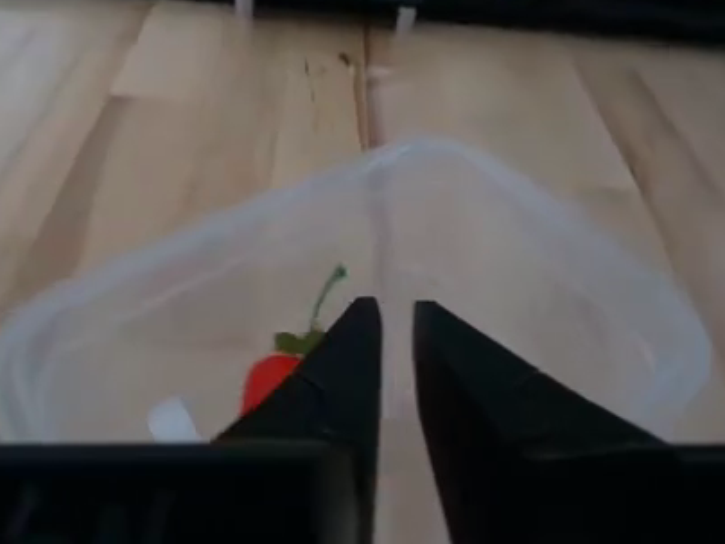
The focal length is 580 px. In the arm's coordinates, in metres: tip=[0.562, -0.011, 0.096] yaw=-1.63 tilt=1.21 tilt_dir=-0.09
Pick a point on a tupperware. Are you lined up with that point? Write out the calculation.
Tupperware: at (553, 289)
Where the gripper would land if lowered straight down: (349, 534)
Gap right in the picture ≈ 0.086 m
Gap up in the picture ≈ 0.098 m
Picture right, in the arm's axes = (cos(yaw), sin(yaw)) = (cos(-1.63), sin(-1.63)) = (-0.059, -0.998)
Picture up, in the arm's axes = (-sin(yaw), cos(yaw)) = (0.998, -0.059)
Move = gap right * picture right + gap up * picture up = 0.086 * (-0.059, -0.998) + 0.098 * (0.998, -0.059) = (0.093, -0.092) m
Goal = tip + move = (0.562, -0.011) + (0.093, -0.092) = (0.655, -0.103) m
Distance to move = sqrt(0.093^2 + (-0.092)^2) = 0.131 m
Lined up (within 0.02 m)? 0.131 >= 0.02, so no
